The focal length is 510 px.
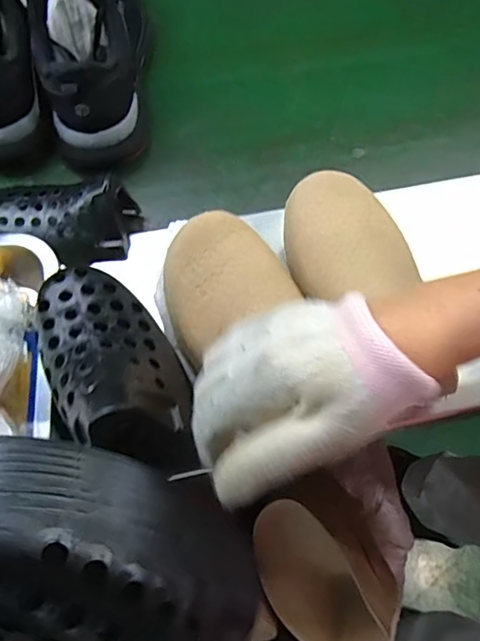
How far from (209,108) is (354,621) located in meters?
0.607

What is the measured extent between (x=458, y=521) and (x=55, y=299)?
78.2 centimetres

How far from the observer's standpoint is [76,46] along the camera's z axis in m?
0.527

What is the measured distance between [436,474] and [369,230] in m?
0.698

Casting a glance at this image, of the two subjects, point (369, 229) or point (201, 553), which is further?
point (369, 229)

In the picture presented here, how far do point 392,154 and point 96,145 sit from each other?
327 mm

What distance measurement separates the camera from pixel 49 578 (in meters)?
0.184

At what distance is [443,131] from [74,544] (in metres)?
0.587

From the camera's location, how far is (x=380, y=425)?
0.761 feet

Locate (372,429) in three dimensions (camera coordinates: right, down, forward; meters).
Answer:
(0.060, 0.050, 0.230)

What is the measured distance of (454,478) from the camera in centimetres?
87.0

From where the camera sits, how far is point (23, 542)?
18.4 cm

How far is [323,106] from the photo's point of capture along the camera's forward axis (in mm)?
596

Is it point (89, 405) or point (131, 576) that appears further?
point (89, 405)

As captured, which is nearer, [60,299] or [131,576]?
[131,576]

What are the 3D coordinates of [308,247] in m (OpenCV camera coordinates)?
(0.056, -0.059, 0.410)

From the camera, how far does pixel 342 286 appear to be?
1.232ft

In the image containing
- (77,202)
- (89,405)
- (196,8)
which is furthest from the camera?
(196,8)

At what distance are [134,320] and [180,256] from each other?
0.071m

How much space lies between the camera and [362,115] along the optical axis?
0.596 metres

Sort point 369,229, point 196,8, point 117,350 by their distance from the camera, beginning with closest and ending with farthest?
1. point 117,350
2. point 369,229
3. point 196,8

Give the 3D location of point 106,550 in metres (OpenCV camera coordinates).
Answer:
(-0.051, 0.088, 0.195)

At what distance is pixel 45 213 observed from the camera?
1.621 ft
